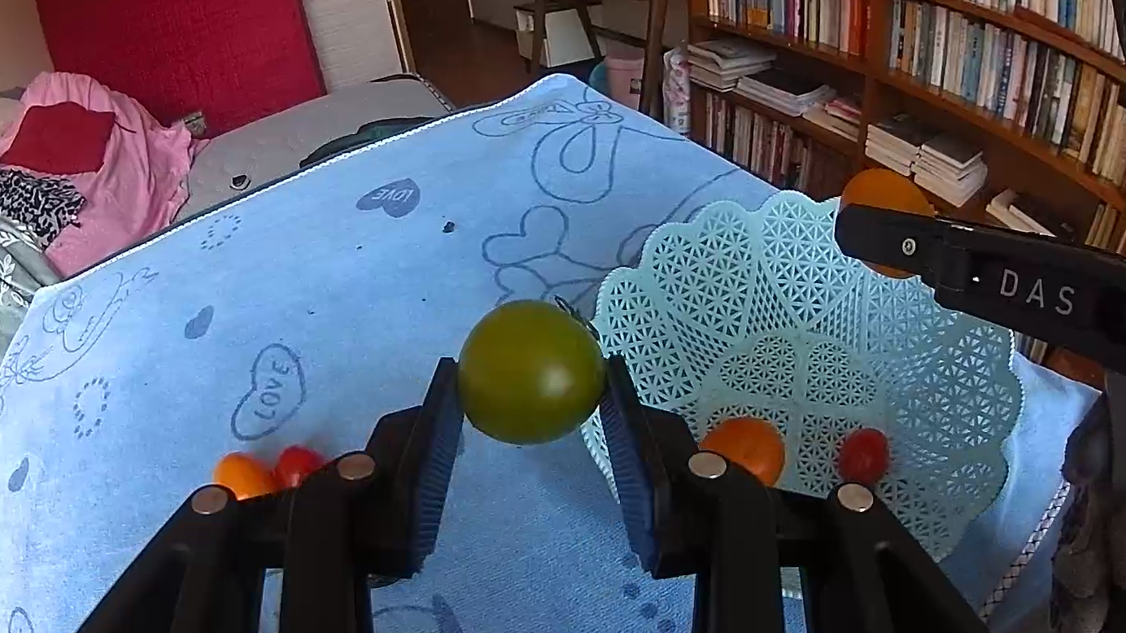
What's the minimum gripper opening that fits around the green tomato @ (529, 361)? No need to be exact. -> 0.03 m
Say the depth of the green tomato @ (529, 361). No need to be exact. -> 0.10 m
The blue towel @ (303, 310) and the lattice basket @ (737, 314): which is further from the camera? -> The blue towel
